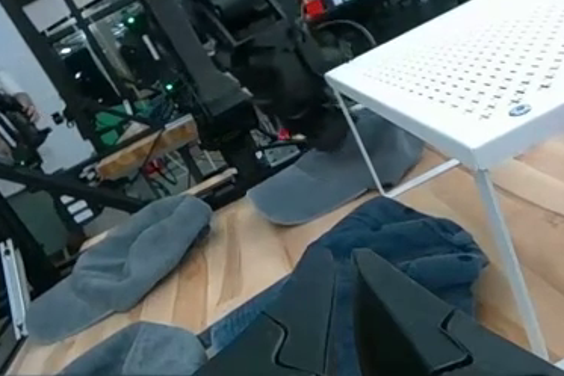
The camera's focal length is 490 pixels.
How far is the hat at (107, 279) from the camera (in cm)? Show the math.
Real size ≈ 27.7 cm
Endpoints: (35, 338), (205, 202)
Apparent size = √((205 - 35)² + (338 - 202)²) = 218 px
Distance from the camera = focal length × real size / apparent size = 490 × 27.7 / 218 = 62.3 cm
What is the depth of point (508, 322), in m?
0.32
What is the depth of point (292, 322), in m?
0.07
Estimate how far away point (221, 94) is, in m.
0.69
